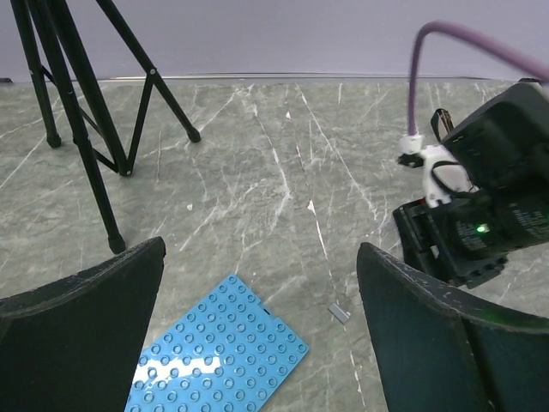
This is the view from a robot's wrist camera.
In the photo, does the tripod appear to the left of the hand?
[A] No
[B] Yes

[B] Yes

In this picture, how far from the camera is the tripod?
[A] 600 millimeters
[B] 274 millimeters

[B] 274 millimeters

